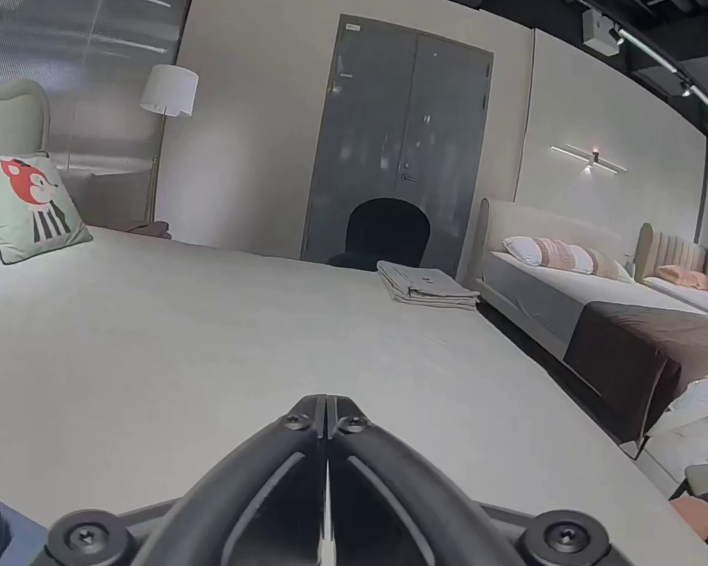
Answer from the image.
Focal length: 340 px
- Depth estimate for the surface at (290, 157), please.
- approximately 8.8 ft
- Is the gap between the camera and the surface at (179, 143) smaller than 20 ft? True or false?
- true
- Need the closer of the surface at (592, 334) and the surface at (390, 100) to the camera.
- the surface at (592, 334)
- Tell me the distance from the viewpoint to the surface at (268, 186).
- approximately 8.9 ft
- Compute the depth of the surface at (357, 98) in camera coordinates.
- approximately 8.5 ft
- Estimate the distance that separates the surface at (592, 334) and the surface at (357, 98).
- approximately 8.0 ft
